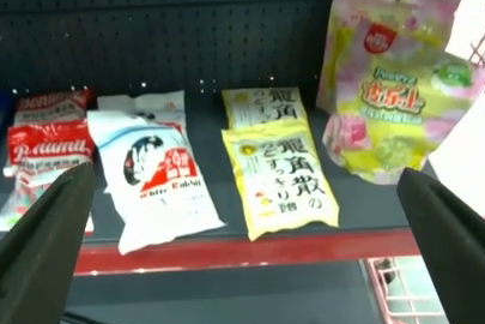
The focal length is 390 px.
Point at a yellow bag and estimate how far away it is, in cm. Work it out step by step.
Position in the image: (288, 199)
Edges: (238, 189), (320, 168)
Size in pixels = √((320 − 238)² + (189 − 168)²) = 85 px
Physical size ≈ 11.8 cm
Depth = focal length × physical size / size in pixels = 390 × 11.8 / 85 = 54.1 cm
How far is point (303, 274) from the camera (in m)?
0.853
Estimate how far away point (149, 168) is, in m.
0.505
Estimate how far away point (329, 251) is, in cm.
51.9
